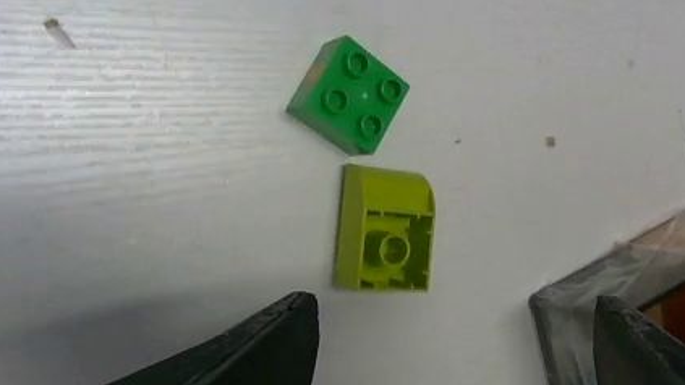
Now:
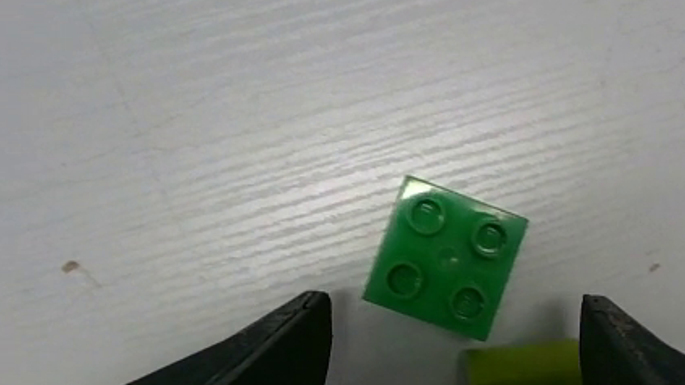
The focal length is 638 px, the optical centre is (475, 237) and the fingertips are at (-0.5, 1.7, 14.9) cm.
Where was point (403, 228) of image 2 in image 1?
[339, 67]
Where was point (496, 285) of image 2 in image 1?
[388, 119]
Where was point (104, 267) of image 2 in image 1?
[82, 34]
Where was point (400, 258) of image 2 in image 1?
[334, 86]
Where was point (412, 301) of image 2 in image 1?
[337, 115]
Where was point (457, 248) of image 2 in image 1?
[371, 90]
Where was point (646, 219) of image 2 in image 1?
[458, 110]
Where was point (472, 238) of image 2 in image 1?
[381, 86]
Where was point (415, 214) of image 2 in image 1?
[352, 60]
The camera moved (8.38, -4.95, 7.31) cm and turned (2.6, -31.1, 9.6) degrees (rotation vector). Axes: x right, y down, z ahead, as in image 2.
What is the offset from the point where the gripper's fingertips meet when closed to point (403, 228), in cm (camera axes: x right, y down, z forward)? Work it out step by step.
In image 1: (339, 67)
Lens distortion: small
With the camera's turn undone = (339, 67) rotated by (-2.6, 31.1, -9.6) degrees = (668, 90)
Shift in x = 668 − 403 = 265 px
Pixels from centre = 668 − 475 = 193 px
Depth = (focal length × move right − pixels from centre × move ahead) ÷ shift = (638 × 8.38 − 193 × 7.31) ÷ 265 = (5346.44 − 1410.83) ÷ 265 = 3935.61 ÷ 265 = 14.9 cm
Right of the camera = (x − centre x) × depth ÷ focal length = (403 − 475) × 14.9 ÷ 638 = -1.7 cm
Down from the camera = (y − centre y) × depth ÷ focal length = (228 − 237) × 14.9 ÷ 638 = -0.2 cm
Offset = (right, down, depth) − fingertips = (-1.7, -0.2, 14.9) − (-0.5, 1.7, 14.9) = (-1.2, -1.9, 0.0) cm
Would the fingertips close on that exact spot? maybe
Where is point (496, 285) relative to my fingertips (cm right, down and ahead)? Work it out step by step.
In image 1: (388, 119)
Lens distortion: small
With the camera's turn undone = (388, 119) rotated by (-2.6, 31.1, -9.6) degrees = (730, 128)
Shift in x = 730 − 496 = 234 px
Pixels from centre = 730 − 475 = 255 px
Depth = (focal length × move right − pixels from centre × move ahead) ÷ shift = (638 × 8.38 − 255 × 7.31) ÷ 234 = (5346.44 − 1864.05) ÷ 234 = 3482.39 ÷ 234 = 14.9 cm
Right of the camera = (x − centre x) × depth ÷ focal length = (496 − 475) × 14.9 ÷ 638 = 0.5 cm
Down from the camera = (y − centre y) × depth ÷ focal length = (285 − 237) × 14.9 ÷ 638 = 1.1 cm
Offset = (right, down, depth) − fingertips = (0.5, 1.1, 14.9) − (-0.5, 1.7, 14.9) = (1.0, -0.6, 0.0) cm
Would the fingertips close on that exact spot? yes
